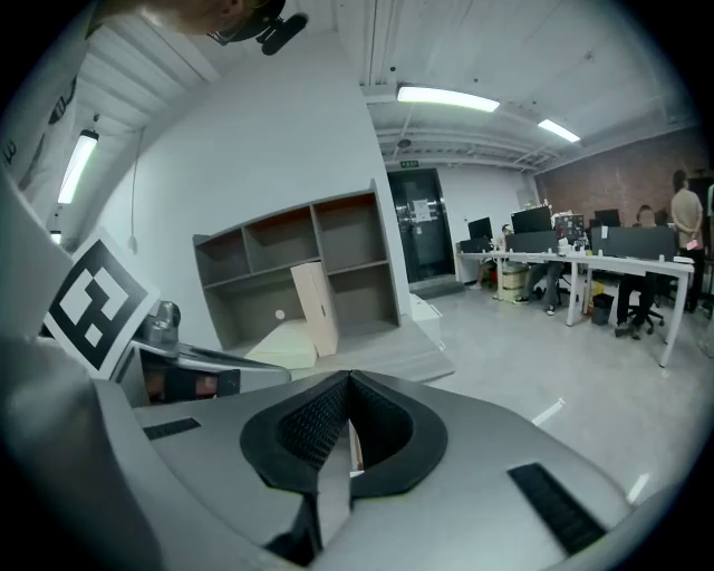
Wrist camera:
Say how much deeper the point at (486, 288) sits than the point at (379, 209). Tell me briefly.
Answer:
Around 2.128 meters deeper.
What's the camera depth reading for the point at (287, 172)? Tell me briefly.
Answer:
Somewhere near 0.679 meters.
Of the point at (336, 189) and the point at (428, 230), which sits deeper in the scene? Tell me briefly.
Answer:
The point at (428, 230).
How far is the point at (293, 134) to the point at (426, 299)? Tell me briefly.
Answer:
Somewhere around 3.014 meters.
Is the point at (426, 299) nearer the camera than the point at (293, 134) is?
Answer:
no
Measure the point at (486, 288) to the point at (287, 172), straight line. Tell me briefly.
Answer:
roughly 3.530 meters
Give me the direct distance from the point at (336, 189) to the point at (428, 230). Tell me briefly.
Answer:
Roughly 2.882 meters.
